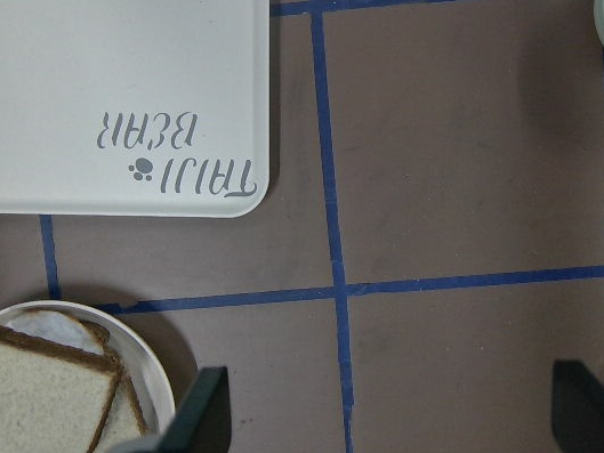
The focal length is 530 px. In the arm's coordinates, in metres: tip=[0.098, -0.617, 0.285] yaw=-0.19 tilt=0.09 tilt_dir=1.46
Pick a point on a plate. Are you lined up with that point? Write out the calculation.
Plate: pixel (153, 363)
Going straight down, the gripper lands at: (366, 244)
Gap right in the image ≈ -0.186 m
Gap up in the image ≈ -0.099 m
Image right, in the arm's axes = (cos(yaw), sin(yaw)) = (cos(-0.19), sin(-0.19)) = (0.982, -0.189)
Image up, in the arm's axes = (-sin(yaw), cos(yaw)) = (0.189, 0.982)
Move = gap right · image right + gap up · image up = -0.186 · (0.982, -0.189) + (-0.099) · (0.189, 0.982) = (-0.201, -0.062) m
Goal = tip + move = (0.098, -0.617) + (-0.201, -0.062) = (-0.103, -0.679) m
Distance to move = √((-0.201)² + (-0.062)²) = 0.210 m
Lined up (within 0.02 m)? 0.210 ≥ 0.02, so no
